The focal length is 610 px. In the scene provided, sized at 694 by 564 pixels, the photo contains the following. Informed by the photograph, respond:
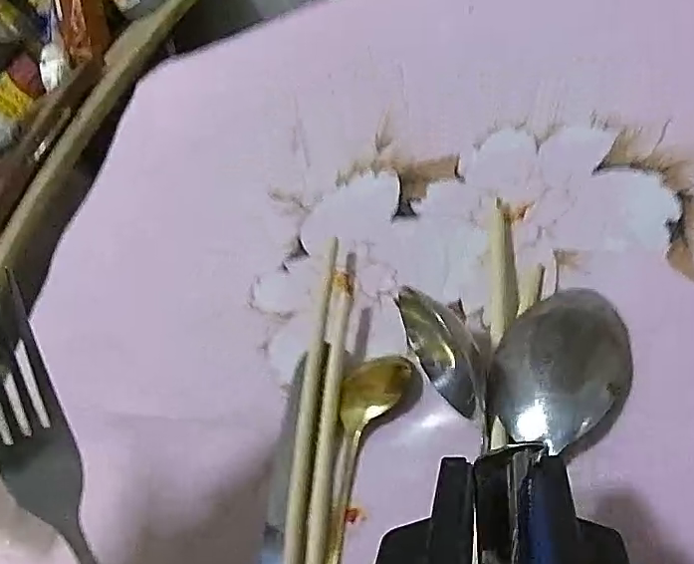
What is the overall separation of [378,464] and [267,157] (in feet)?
0.65

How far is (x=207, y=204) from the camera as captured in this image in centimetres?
33.7

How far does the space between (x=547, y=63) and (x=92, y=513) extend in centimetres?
28.7

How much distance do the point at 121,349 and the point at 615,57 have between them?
27.5cm

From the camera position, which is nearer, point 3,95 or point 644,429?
point 644,429

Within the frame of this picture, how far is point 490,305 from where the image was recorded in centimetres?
19.1

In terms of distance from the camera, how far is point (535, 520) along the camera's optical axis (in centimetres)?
9.3

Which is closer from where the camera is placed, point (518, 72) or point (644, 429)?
point (644, 429)

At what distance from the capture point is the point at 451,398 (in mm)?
163

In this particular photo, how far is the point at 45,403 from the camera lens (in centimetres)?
13.6

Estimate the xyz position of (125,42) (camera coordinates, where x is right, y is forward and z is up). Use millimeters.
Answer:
(-307, 736, 313)

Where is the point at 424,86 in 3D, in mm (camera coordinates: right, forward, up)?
(34, 282, 94)

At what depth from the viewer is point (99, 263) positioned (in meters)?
0.38

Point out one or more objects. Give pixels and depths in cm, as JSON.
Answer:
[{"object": "large steel spoon", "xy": [561, 369], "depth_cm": 14.9}, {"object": "gold spoon", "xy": [378, 390], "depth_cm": 19.0}, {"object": "smaller steel spoon", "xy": [436, 351], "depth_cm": 16.8}, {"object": "dark fork", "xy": [23, 415], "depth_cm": 13.4}]

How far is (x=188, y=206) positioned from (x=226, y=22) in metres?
0.63

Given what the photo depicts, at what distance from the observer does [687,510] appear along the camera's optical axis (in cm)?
12.1

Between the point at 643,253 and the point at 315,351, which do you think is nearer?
the point at 643,253

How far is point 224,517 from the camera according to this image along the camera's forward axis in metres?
0.20
